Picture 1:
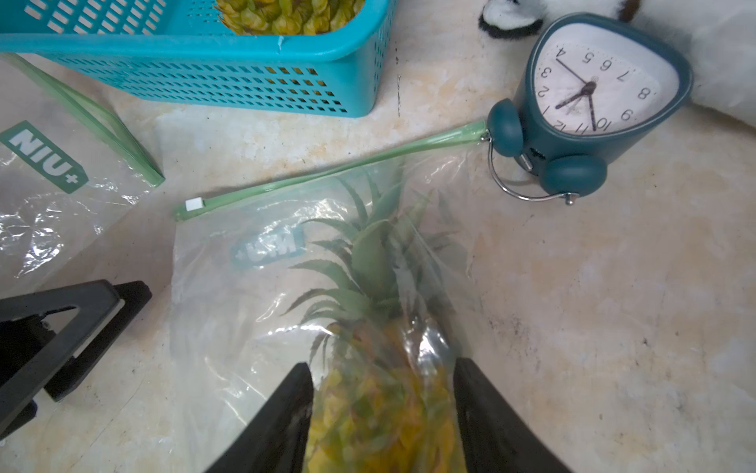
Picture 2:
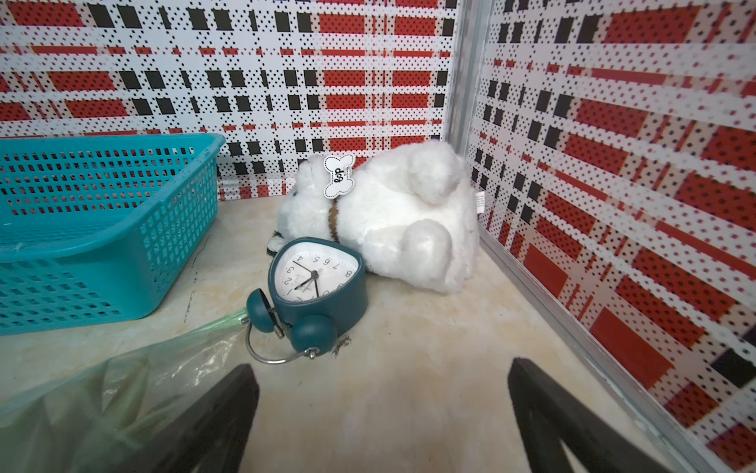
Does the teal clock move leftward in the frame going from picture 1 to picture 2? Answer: yes
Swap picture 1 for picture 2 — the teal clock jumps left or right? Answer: left
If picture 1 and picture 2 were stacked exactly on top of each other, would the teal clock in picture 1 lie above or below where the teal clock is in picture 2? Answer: above
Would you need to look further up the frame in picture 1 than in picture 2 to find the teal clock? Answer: yes
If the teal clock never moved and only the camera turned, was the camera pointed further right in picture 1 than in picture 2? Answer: no
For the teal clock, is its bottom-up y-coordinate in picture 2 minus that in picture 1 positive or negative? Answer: negative
